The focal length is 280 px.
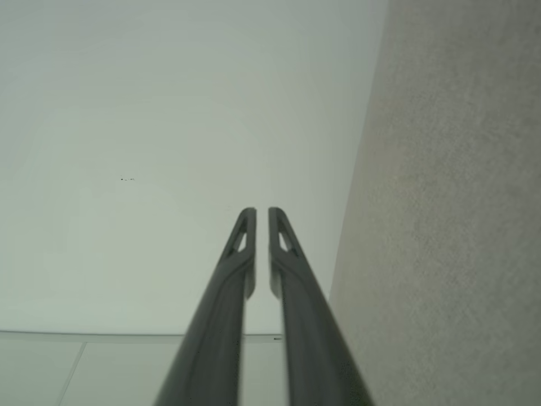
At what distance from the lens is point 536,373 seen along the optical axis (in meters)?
0.136

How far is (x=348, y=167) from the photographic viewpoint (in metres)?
0.658

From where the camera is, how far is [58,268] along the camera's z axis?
0.810m

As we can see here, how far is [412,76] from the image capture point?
0.235 m

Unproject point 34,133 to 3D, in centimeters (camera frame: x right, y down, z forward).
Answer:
(-54.0, -15.9, 58.5)

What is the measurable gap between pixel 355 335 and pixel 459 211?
263mm

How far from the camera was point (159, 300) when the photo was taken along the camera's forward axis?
0.912 m

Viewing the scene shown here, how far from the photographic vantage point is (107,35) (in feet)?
1.616

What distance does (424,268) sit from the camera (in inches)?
8.75

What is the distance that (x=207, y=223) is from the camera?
0.743m

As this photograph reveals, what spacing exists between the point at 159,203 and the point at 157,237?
11.6 cm

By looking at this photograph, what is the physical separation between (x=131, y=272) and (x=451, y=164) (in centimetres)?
88.3

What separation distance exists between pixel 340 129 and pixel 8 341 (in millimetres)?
1203

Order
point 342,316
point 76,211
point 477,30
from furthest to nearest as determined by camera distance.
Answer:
1. point 76,211
2. point 342,316
3. point 477,30

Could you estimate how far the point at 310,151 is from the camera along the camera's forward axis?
25.00 inches

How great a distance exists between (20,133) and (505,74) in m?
0.832

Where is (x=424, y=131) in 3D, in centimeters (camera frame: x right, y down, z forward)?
(12.2, -5.8, 22.1)

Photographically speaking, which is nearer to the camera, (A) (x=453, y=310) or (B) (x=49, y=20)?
(A) (x=453, y=310)

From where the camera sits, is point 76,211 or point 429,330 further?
point 76,211

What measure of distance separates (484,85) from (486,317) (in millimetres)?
139

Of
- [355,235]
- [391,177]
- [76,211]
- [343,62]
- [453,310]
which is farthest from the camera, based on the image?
[76,211]

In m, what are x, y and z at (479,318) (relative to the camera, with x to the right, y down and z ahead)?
(0.130, 0.072, 0.172)

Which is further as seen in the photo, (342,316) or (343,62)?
(343,62)
